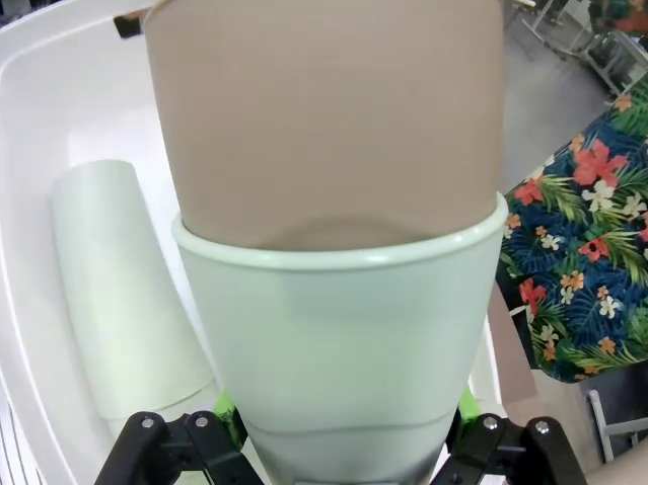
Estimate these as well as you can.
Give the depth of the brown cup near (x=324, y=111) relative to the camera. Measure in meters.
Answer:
approx. 0.050 meters
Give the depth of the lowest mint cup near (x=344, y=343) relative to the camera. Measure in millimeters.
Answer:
approx. 62 millimeters
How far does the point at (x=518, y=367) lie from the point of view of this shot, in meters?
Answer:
approx. 0.439 meters
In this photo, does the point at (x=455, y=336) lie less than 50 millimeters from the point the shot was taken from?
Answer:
no
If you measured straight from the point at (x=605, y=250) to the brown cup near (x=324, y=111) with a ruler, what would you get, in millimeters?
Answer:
approx. 524 millimeters
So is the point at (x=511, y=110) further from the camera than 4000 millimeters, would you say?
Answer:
no
